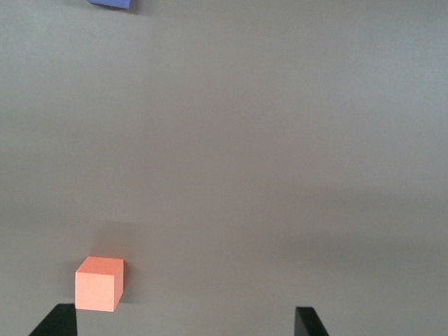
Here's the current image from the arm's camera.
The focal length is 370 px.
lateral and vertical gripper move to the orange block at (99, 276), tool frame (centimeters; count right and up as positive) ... -15.9, -13.6
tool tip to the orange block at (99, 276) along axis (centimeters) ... 38.7
